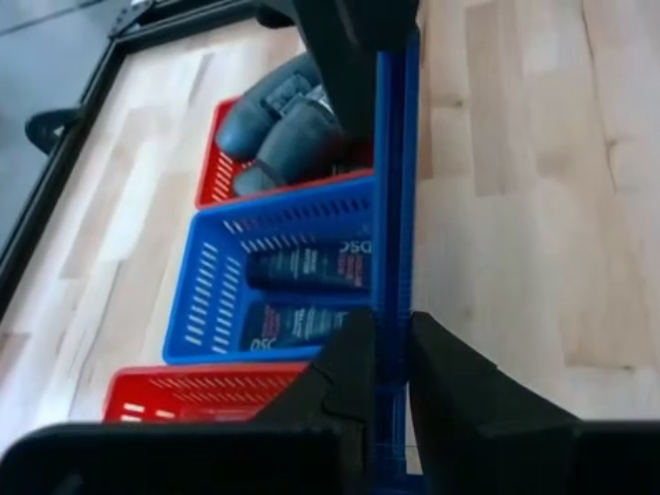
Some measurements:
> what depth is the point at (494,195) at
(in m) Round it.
0.31 meters
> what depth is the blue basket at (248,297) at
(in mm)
330 millimeters
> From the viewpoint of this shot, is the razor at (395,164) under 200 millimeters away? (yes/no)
Yes
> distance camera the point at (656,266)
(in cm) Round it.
24 centimeters
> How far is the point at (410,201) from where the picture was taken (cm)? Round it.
10 centimeters
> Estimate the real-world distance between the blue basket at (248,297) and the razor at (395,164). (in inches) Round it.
10 inches
